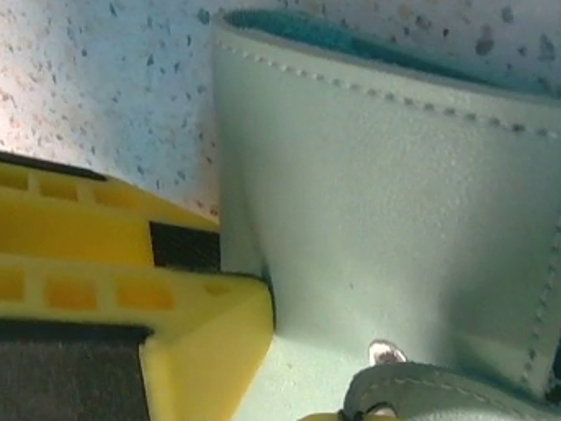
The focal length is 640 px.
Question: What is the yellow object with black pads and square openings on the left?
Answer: It looks like part of the gripper that is working with the camera.

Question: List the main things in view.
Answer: Yellow and black gripper, pale green stitched item, metal snap, speckled surface

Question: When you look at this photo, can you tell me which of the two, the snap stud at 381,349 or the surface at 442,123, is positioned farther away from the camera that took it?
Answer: The snap stud at 381,349

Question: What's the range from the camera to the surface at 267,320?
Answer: 5.0 inches

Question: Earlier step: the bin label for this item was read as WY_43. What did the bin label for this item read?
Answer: The bin label read WY_43.

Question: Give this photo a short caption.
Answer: Yellow gripper beside a stitched green case

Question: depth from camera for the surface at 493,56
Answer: 3.8 inches

